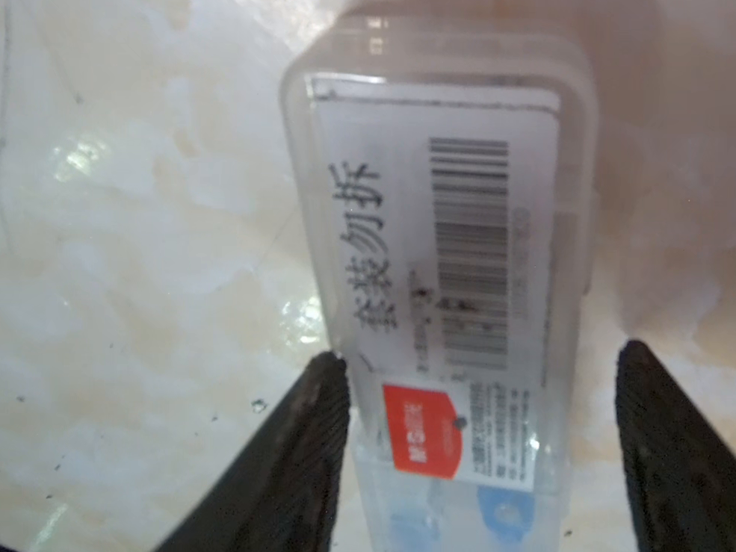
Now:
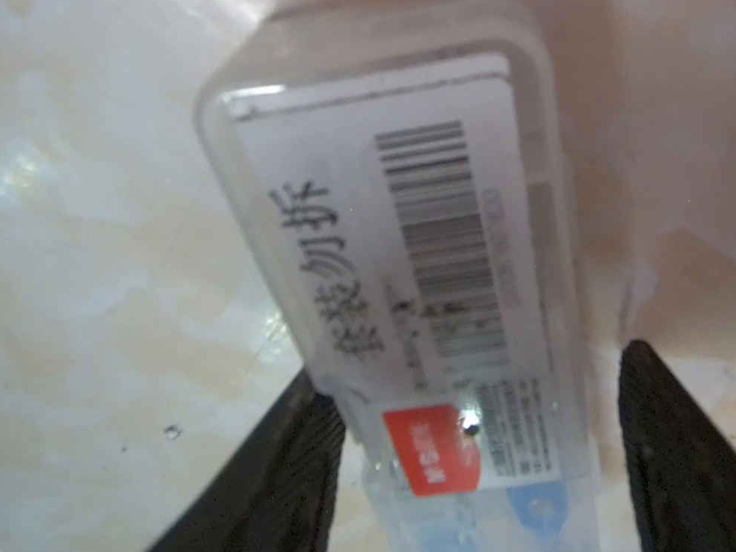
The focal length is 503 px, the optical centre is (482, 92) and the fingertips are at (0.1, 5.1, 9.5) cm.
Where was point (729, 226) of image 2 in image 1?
out of view
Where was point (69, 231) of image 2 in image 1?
[193, 217]
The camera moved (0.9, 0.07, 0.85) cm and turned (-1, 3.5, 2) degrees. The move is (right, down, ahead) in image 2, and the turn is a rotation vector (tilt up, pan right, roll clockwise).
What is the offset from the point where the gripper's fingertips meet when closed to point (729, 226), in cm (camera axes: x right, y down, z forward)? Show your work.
Match in image 1: out of view, so can't triangulate
Depth by eye ≈ 8.6 cm
Right of the camera = (x − centre x) × depth / focal length = (729 − 482) × 8.6 / 503 = 4.2 cm
Down from the camera = (y − centre y) × depth / focal length = (226 − 92) × 8.6 / 503 = 2.3 cm
From the fingertips = (right, down, depth) − fingertips = (4.2, 2.3, 8.6) − (0.1, 5.1, 9.5) = (4.1, -2.8, -0.9) cm
Is that point where the fingertips would close? no
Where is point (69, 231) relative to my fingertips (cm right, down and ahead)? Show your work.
Match in image 1: (193, 217)
Lens distortion: small
Without the rotation = (193, 217) rotated by (1, -3.5, -2) degrees = (157, 223)
Shift in x = 157 − 69 = 88 px
Pixels from centre = 157 − 482 = -325 px
Depth = (focal length × move right − pixels from centre × move ahead) / shift = (503 × 0.9 − (-325) × 0.85) / 88 = (452.7 − (-276.25)) / 88 = 728.95 / 88 = 8.3 cm
Right of the camera = (x − centre x) × depth / focal length = (69 − 482) × 8.3 / 503 = -6.8 cm
Down from the camera = (y − centre y) × depth / focal length = (231 − 92) × 8.3 / 503 = 2.3 cm
From the fingertips = (right, down, depth) − fingertips = (-6.8, 2.3, 8.3) − (0.1, 5.1, 9.5) = (-6.9, -2.8, -1.2) cm
Is that point where the fingertips would close? no
